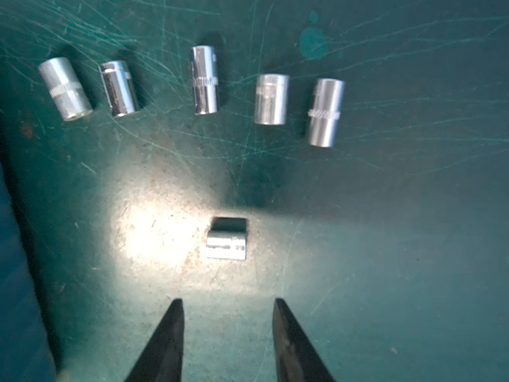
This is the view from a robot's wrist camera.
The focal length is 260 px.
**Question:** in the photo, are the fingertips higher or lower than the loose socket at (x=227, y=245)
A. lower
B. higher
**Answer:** A. lower

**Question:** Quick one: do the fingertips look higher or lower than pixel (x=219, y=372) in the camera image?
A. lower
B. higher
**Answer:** B. higher

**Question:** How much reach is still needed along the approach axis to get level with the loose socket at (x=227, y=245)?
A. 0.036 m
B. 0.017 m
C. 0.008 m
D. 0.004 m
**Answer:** A. 0.036 m

